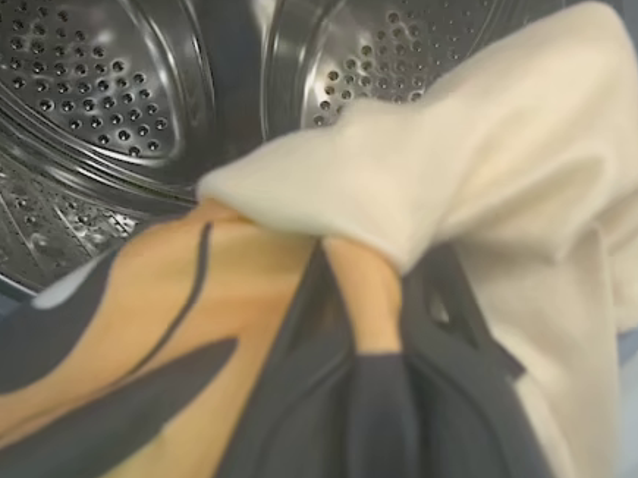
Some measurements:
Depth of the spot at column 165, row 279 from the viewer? Around 9.6 cm.
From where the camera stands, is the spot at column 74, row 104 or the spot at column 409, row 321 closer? The spot at column 409, row 321.
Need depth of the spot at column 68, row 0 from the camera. Around 55.6 cm.
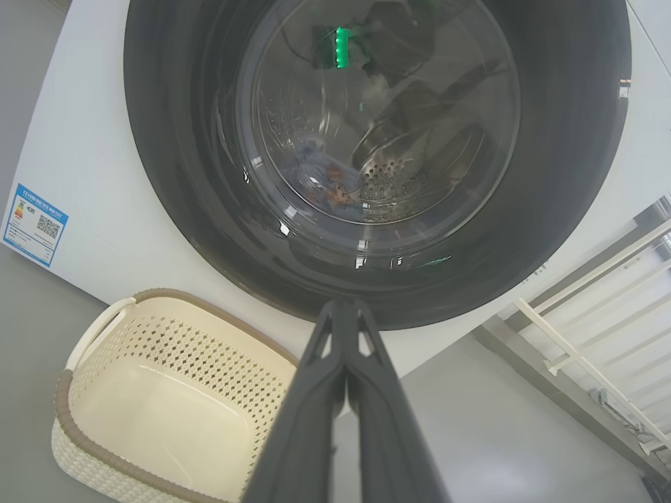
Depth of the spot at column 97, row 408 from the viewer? Around 45.9 cm.
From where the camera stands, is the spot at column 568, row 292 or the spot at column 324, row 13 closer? The spot at column 324, row 13.
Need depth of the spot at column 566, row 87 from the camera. Around 31.5 cm.
